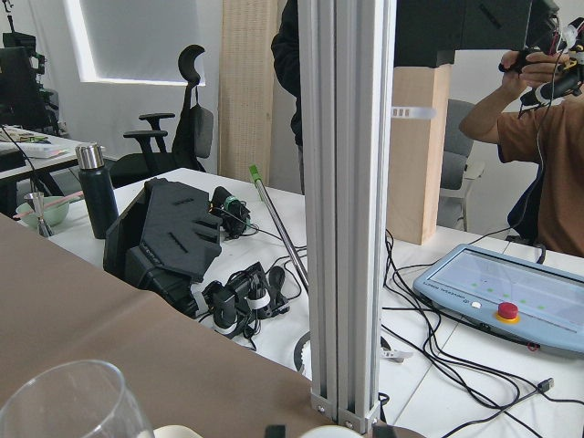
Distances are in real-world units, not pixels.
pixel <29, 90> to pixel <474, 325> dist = 1.889 m
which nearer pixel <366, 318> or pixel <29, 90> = Pixel <366, 318>
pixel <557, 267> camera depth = 0.874 m
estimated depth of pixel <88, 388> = 0.256 m
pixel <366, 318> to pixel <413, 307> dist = 0.448 m
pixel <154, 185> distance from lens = 0.844 m
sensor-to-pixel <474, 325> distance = 0.727 m
